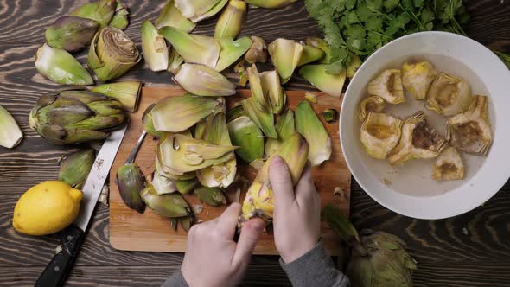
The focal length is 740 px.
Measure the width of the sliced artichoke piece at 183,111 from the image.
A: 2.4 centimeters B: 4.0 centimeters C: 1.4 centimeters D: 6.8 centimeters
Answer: B
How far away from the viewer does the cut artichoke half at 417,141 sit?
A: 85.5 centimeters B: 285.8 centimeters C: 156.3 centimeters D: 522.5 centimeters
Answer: A
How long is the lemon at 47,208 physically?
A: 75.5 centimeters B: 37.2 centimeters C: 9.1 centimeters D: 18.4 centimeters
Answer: C
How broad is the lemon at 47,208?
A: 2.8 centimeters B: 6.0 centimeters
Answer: B
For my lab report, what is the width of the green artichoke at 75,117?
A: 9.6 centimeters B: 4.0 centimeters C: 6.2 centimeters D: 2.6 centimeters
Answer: C
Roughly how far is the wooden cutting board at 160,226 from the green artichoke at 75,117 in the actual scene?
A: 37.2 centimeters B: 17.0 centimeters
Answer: B
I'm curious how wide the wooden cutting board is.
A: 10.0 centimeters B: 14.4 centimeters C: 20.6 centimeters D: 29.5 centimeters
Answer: D
